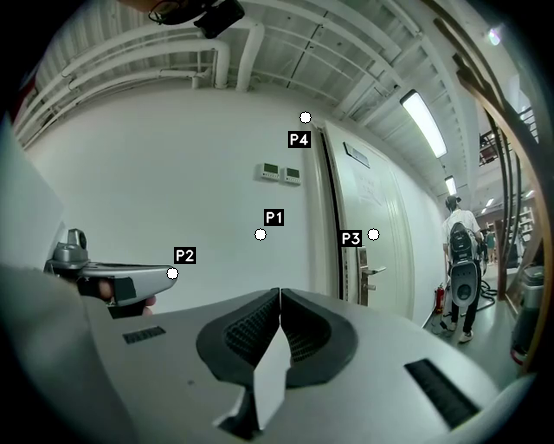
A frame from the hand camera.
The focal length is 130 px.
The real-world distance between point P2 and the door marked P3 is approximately 34.6 in.
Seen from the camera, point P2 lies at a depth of 5.0 in.
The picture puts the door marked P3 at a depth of 26.6 in.
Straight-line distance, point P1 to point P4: 36.3 in.
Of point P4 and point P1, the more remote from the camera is point P4.
